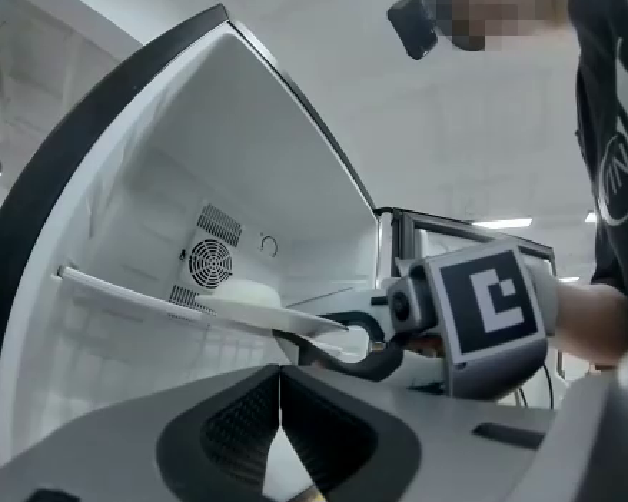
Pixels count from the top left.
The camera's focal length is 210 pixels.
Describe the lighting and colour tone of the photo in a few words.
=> Indoor lighting, cool greyish tones
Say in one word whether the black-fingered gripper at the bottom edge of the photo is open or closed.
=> Closed
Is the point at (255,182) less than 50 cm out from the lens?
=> yep
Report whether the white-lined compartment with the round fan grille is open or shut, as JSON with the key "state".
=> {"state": "open"}
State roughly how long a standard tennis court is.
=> A standard tennis court is about 23.8 metres (78 feet) long.
